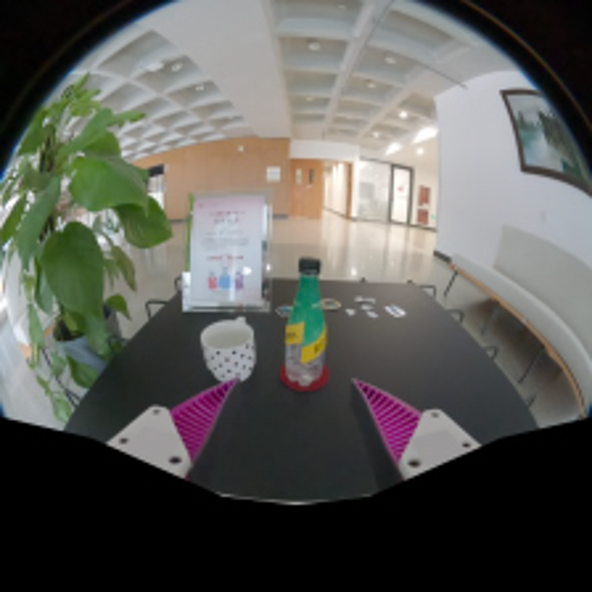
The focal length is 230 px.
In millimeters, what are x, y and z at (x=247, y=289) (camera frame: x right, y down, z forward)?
(-130, -16, 602)

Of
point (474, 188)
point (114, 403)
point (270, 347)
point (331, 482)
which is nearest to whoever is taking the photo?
point (331, 482)

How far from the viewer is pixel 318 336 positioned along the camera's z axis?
32.6 cm

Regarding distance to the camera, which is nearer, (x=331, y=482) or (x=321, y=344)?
(x=331, y=482)

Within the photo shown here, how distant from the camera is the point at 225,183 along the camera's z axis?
6.111m

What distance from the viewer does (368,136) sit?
533.2cm

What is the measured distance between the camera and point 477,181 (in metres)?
1.885

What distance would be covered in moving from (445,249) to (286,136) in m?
5.441

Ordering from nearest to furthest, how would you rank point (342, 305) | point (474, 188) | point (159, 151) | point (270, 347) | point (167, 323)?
point (270, 347) < point (167, 323) < point (342, 305) < point (474, 188) < point (159, 151)

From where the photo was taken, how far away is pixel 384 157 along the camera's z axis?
5658 millimetres

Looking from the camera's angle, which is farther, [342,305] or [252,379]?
[342,305]

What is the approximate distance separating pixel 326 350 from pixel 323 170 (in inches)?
269.35

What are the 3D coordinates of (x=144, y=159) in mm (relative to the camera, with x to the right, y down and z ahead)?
(-5295, -4707, 5582)

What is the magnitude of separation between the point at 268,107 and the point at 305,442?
207.39 inches

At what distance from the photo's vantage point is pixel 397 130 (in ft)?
14.950

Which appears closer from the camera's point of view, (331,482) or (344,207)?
(331,482)

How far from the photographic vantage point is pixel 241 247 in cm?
59.1

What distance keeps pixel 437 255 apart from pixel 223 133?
624.3 centimetres

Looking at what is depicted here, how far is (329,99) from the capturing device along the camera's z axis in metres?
3.565

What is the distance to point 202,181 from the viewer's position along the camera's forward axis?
6036mm

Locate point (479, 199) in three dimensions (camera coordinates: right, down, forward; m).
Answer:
(2.224, -1.162, 1.918)

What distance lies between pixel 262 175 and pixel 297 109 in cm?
240.8

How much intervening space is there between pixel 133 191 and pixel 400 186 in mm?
6947
